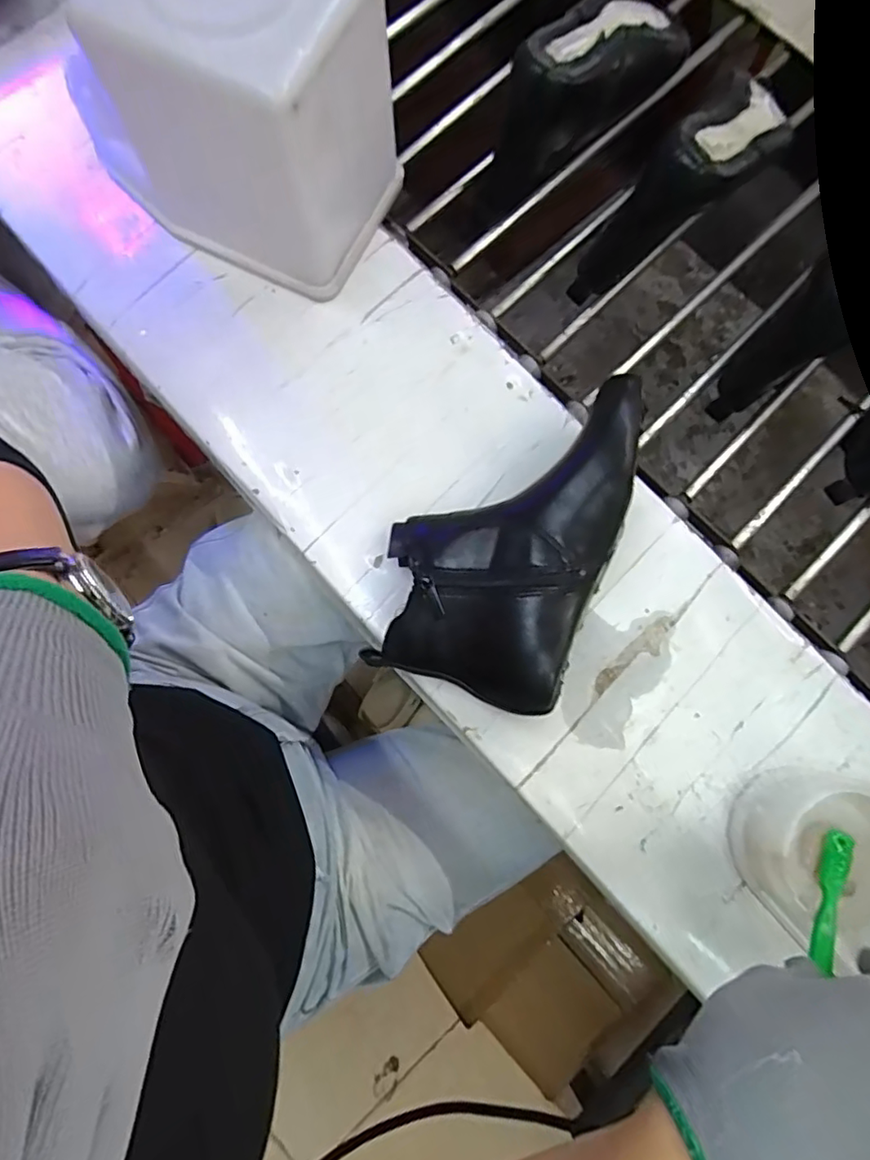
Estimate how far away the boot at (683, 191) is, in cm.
49.2
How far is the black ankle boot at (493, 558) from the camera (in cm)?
40.7
